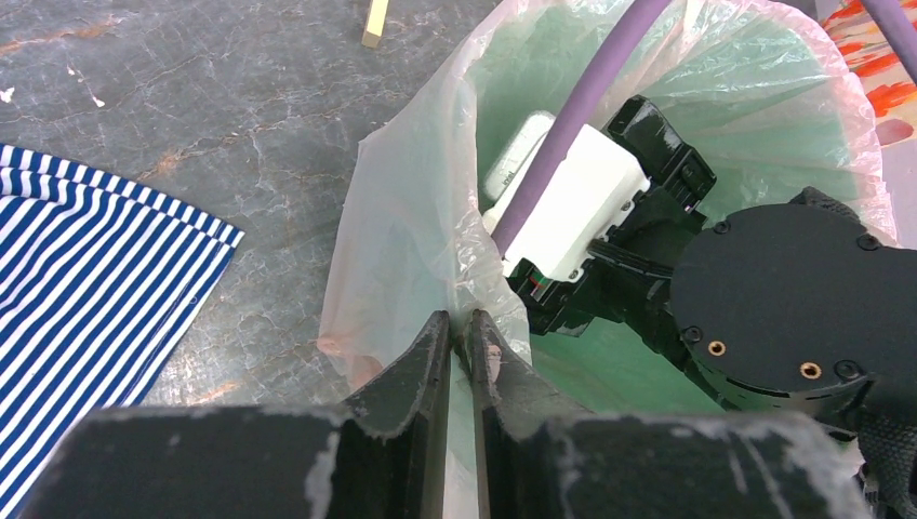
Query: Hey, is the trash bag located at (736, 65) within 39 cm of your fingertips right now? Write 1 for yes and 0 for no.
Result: 1
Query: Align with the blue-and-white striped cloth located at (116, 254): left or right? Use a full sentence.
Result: Relative to my fingers, the blue-and-white striped cloth located at (116, 254) is on my left.
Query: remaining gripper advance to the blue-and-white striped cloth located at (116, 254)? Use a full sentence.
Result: In the pointing direction, the distance still to close between the jaws and the blue-and-white striped cloth located at (116, 254) is 12.2 cm.
